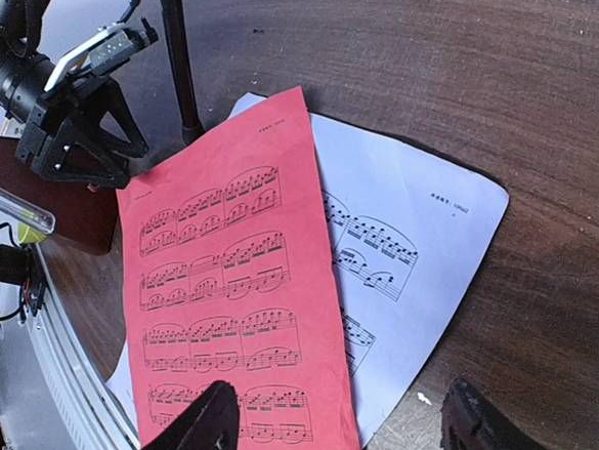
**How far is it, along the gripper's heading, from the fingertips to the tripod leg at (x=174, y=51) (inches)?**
roughly 5.9 in

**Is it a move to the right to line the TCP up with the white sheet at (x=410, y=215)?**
yes

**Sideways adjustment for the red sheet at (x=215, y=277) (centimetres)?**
left: 8.1 cm

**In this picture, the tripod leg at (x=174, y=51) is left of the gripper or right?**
left

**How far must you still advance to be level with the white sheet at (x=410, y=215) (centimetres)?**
roughly 9.1 cm

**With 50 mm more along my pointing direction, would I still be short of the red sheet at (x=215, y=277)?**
yes

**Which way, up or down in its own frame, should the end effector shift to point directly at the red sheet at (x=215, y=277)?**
down

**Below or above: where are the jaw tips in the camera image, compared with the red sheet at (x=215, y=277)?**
below

